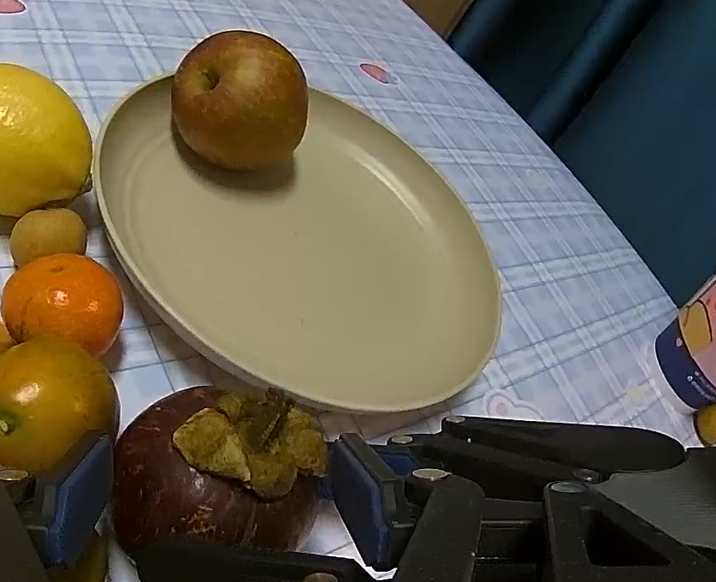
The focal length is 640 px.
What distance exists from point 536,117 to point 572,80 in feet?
0.203

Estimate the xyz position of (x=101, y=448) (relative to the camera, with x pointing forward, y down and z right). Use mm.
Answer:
(128, 34, -54)

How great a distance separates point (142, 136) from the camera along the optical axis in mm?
267

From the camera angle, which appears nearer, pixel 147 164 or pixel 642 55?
pixel 147 164

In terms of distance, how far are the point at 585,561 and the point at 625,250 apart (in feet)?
1.550

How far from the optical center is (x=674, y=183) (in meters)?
0.527

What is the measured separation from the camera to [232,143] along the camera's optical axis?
26.3 cm

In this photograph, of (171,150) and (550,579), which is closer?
(550,579)

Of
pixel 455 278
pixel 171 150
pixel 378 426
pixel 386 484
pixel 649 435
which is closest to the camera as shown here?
pixel 386 484

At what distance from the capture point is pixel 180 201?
0.869 ft

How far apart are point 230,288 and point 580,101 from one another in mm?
513

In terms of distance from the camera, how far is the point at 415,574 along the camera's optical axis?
0.243 feet

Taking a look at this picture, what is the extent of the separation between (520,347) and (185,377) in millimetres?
190

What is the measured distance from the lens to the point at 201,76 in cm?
26.2

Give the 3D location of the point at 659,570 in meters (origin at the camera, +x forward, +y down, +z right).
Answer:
(0.072, 0.035, 0.041)

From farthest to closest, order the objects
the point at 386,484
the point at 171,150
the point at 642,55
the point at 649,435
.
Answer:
the point at 642,55
the point at 171,150
the point at 649,435
the point at 386,484

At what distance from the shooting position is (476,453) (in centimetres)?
18.8

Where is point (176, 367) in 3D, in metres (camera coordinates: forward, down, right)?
(0.218, 0.027, -0.063)

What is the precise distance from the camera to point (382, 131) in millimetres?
346

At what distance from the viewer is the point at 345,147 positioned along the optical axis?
34.3cm

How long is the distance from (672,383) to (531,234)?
0.138m

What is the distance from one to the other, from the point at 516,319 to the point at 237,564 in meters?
0.261

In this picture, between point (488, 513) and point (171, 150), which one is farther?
point (171, 150)
